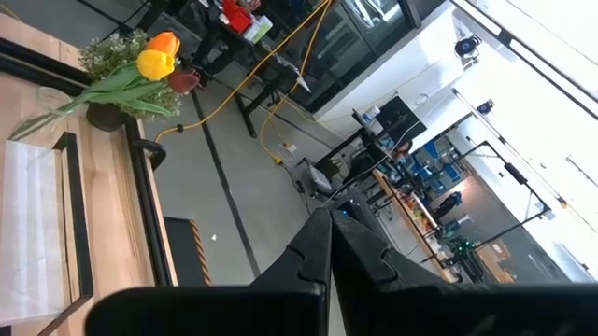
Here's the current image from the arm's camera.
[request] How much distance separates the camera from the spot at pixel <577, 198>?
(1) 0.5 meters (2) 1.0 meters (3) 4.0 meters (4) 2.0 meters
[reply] (3)
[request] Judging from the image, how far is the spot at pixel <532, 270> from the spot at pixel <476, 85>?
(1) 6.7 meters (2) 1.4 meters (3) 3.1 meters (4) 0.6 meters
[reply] (3)
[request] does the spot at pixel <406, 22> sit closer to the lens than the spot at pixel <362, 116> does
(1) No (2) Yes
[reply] (1)
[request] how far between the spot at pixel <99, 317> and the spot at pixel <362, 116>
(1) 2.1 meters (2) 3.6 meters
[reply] (2)
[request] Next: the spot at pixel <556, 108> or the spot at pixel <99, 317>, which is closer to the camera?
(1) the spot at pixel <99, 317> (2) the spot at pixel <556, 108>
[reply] (1)
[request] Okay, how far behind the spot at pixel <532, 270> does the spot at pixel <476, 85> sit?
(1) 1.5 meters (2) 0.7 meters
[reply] (1)
